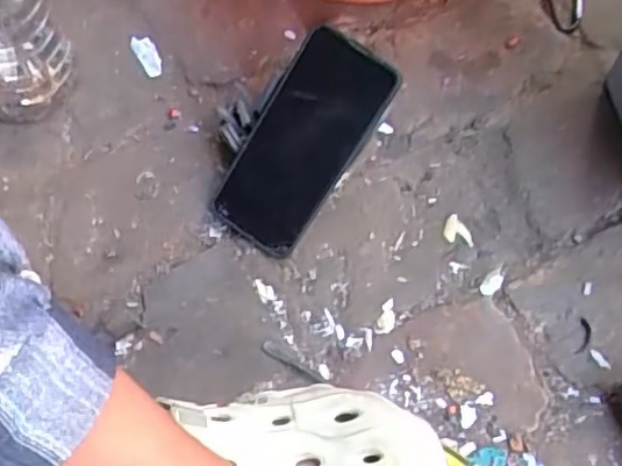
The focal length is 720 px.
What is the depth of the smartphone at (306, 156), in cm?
52.3
